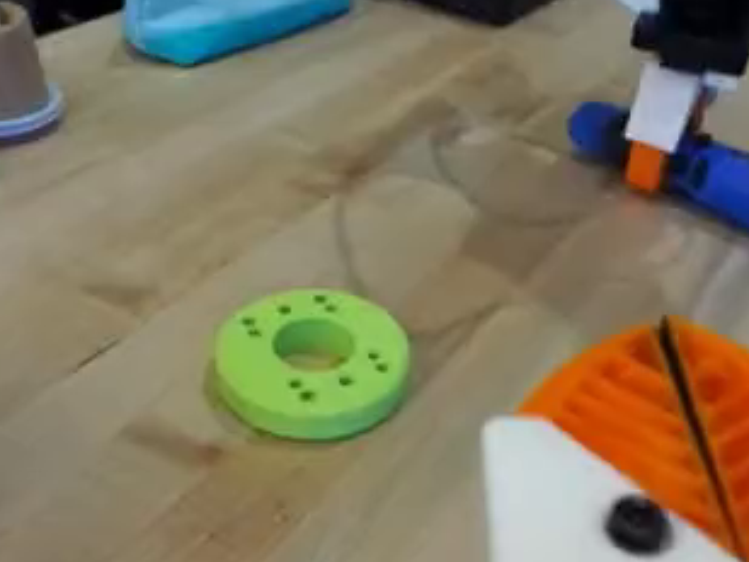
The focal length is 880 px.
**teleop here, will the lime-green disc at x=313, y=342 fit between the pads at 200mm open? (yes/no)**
yes

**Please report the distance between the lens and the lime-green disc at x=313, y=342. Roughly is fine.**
That's 424mm.

